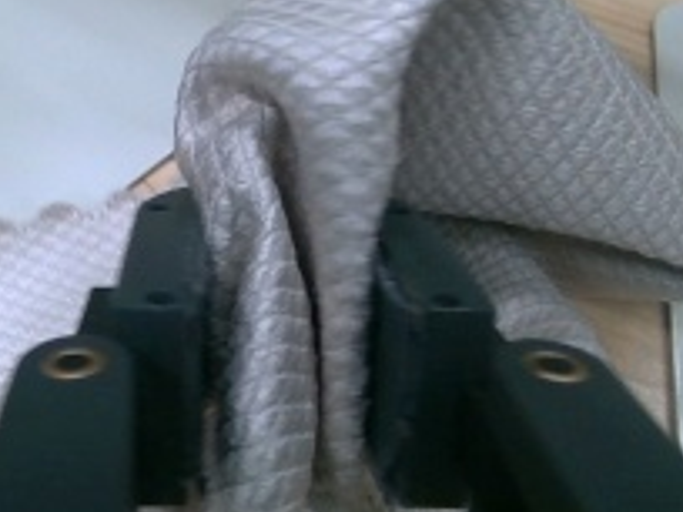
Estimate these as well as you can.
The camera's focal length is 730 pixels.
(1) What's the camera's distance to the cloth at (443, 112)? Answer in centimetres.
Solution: Estimated at 9.9 centimetres.
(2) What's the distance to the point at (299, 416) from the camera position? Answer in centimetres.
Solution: Approximately 8.2 centimetres.
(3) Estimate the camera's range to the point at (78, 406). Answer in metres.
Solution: Maybe 0.062 metres.
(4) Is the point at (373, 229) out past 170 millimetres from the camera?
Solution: no
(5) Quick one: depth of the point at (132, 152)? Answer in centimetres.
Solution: Its depth is about 15.8 centimetres.
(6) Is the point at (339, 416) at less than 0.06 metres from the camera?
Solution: no
